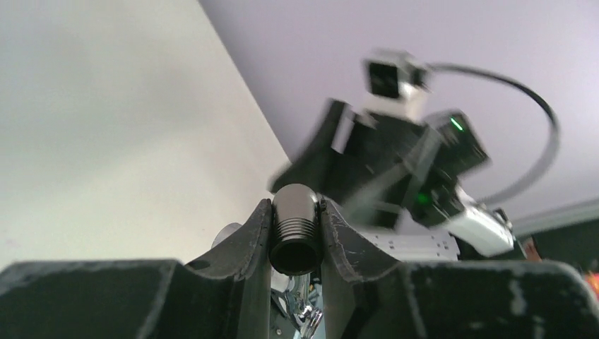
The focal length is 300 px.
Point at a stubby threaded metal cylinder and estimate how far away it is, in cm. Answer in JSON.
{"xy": [296, 241], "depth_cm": 11.3}
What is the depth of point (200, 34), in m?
0.668
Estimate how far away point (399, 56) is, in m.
0.287
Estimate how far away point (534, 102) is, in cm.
66.9
